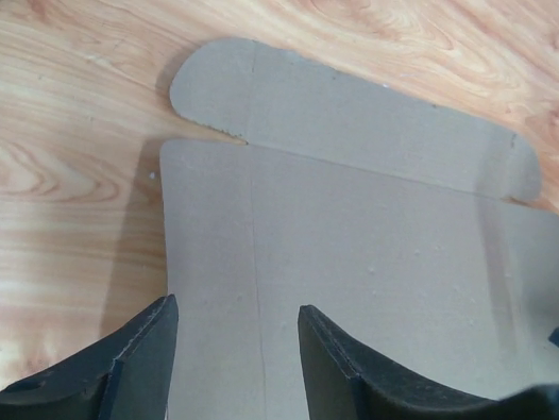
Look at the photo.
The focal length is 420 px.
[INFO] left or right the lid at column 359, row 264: right
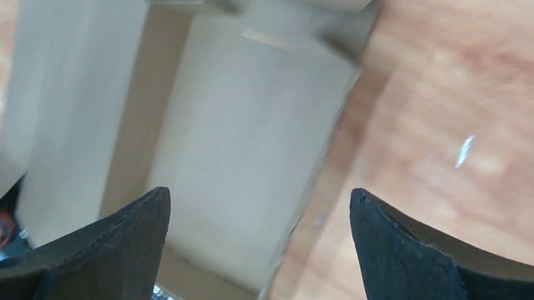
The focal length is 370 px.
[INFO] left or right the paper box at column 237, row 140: left
